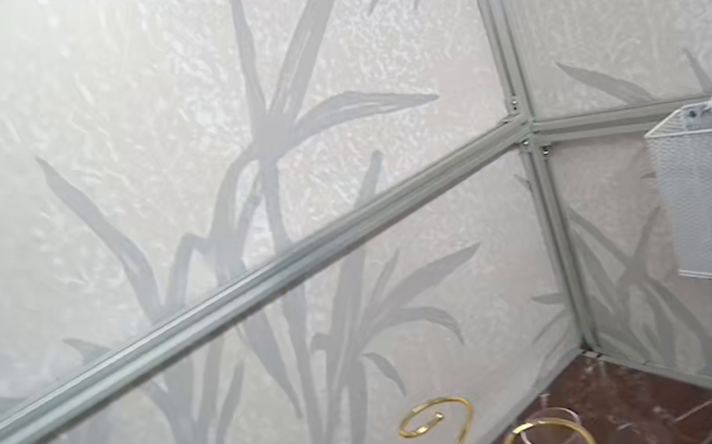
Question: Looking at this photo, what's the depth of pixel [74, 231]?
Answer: I'd say 61.2 cm.

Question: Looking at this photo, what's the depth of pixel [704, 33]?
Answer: I'd say 66.8 cm.

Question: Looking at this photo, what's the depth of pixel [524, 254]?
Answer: I'd say 96.0 cm.

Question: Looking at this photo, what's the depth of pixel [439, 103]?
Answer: I'd say 85.4 cm.

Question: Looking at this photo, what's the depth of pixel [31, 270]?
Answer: I'd say 59.4 cm.

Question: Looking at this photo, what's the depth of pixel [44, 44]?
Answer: I'd say 59.3 cm.

